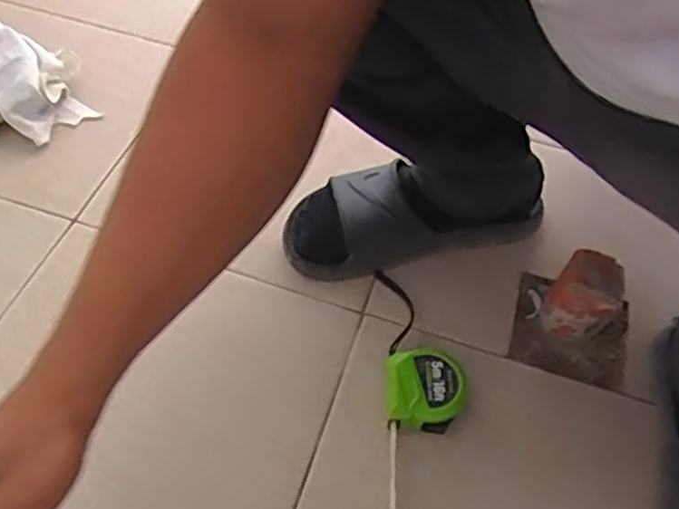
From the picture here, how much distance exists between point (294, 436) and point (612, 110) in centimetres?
34.1

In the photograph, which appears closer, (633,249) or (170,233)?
(170,233)

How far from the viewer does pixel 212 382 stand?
570mm

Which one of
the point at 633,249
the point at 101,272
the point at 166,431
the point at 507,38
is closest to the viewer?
the point at 101,272

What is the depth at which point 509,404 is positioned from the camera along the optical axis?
592 millimetres

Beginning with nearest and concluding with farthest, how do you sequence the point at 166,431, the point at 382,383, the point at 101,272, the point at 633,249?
the point at 101,272
the point at 166,431
the point at 382,383
the point at 633,249

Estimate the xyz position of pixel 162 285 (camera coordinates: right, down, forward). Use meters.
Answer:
(-0.099, 0.018, 0.378)

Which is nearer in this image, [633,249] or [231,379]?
[231,379]

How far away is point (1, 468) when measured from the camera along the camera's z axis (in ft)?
1.06

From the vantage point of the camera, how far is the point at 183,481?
0.52 metres

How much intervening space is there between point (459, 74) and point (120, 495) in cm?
40.2

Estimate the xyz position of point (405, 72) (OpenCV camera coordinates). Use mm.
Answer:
(50, -140, 527)

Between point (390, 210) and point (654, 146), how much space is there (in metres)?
0.29

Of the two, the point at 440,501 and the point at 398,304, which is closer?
the point at 440,501

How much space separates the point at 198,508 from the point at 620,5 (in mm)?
428

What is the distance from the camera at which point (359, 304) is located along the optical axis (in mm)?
639

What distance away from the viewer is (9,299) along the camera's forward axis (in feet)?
1.98

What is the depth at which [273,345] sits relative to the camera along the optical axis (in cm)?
60.5

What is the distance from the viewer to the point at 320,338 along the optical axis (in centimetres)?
61.7

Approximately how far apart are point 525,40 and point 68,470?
0.35m

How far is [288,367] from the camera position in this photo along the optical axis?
0.60 m

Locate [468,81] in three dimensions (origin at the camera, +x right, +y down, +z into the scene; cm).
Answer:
(9.7, -13.0, 52.1)

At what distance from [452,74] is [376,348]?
0.24 metres
